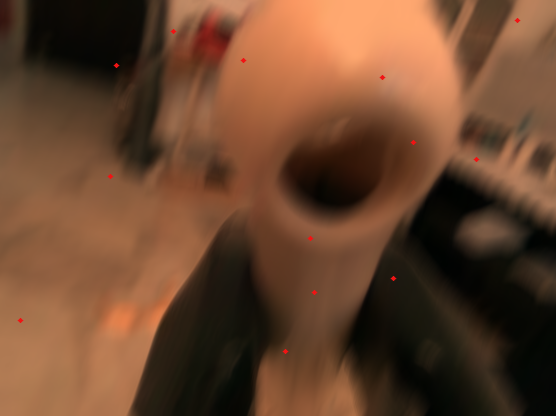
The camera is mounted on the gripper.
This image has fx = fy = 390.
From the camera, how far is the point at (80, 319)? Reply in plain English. 42.3 inches or so.
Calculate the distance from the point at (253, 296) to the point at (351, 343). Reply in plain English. ~1.1 inches
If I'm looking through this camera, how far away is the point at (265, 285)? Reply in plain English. I'd estimate 2.6 inches.
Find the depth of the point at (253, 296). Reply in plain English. Close to 2.6 inches.
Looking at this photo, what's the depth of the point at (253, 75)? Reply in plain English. 2.4 inches from the camera.
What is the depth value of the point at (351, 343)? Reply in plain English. 3.2 inches.
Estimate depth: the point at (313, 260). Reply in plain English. It's about 2.3 inches away.
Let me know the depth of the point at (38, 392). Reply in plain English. It's roughly 34.8 inches from the lens.
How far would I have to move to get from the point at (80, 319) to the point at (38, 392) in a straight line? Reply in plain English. Somewhere around 8.7 inches.
